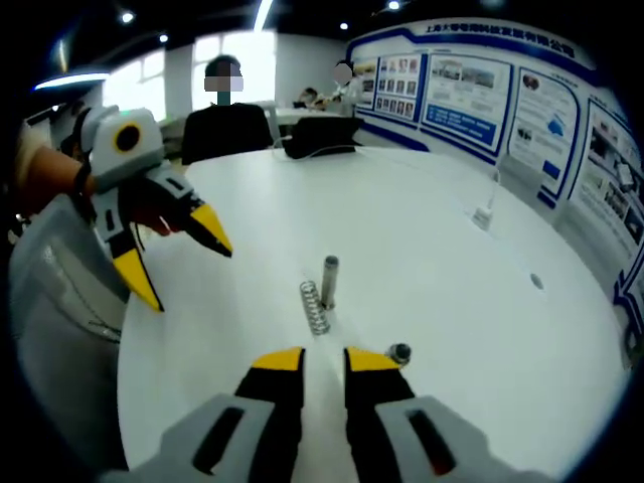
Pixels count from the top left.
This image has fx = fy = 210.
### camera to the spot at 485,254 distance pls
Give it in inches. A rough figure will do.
Somewhere near 11 in.

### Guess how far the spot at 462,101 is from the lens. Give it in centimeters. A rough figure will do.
The depth is 153 cm.

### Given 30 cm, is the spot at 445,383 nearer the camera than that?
Yes.

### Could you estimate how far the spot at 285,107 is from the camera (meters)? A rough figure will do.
Roughly 3.62 m from the viewpoint.

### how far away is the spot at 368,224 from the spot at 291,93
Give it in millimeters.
That's roughly 4528 mm.

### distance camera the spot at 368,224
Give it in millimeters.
The camera is 308 mm from the spot at 368,224.

